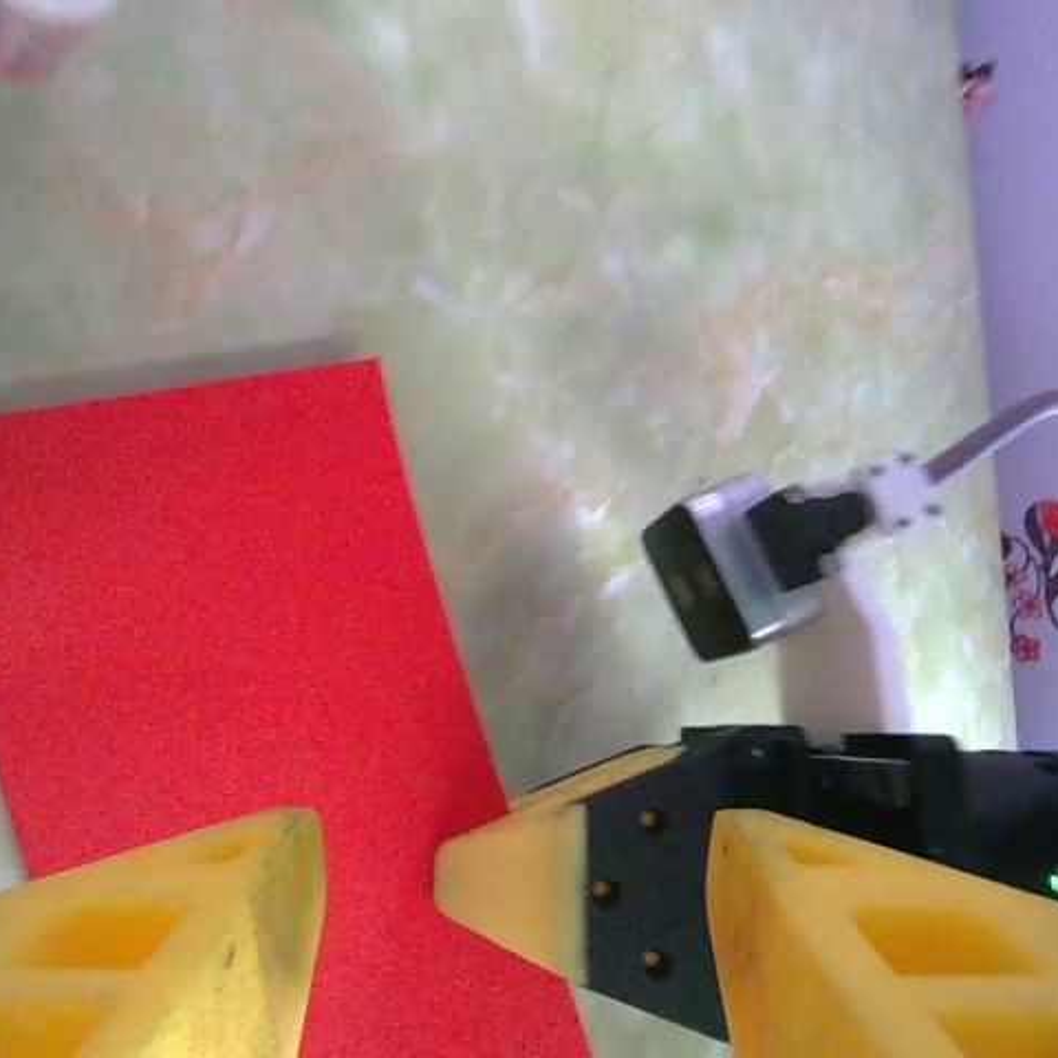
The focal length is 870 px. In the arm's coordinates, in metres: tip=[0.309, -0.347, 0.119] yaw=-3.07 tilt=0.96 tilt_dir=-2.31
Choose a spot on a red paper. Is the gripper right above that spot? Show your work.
Red paper: at (188, 589)
Spot straight below the gripper: (132, 708)
Error right in the image ≈ 0.010 m
Error up in the image ≈ 0.023 m
Image right, in the arm's axes = (cos(yaw), sin(yaw)) = (cos(-3.07), sin(-3.07)) = (-0.997, -0.072)
Image up, in the arm's axes = (-sin(yaw), cos(yaw)) = (0.072, -0.997)
Move = error right * image right + error up * image up = 0.010 * (-0.997, -0.072) + 0.023 * (0.072, -0.997) = (-0.008, -0.024) m
New position = tip + move = (0.309, -0.347) + (-0.008, -0.024) = (0.301, -0.371) m
Distance to move = sqrt((-0.008)^2 + (-0.024)^2) = 0.025 m
Lined up (within 0.02 m)? 0.025 >= 0.02, so no
